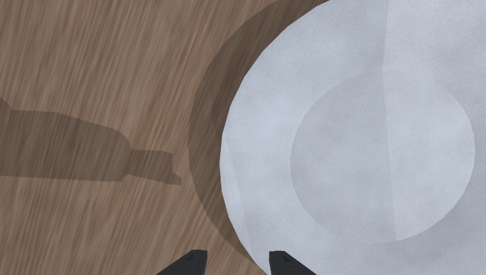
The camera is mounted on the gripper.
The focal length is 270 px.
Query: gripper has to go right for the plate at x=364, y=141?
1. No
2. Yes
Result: 2
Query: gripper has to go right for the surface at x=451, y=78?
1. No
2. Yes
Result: 2
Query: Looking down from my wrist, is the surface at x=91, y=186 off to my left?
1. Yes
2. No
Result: 1
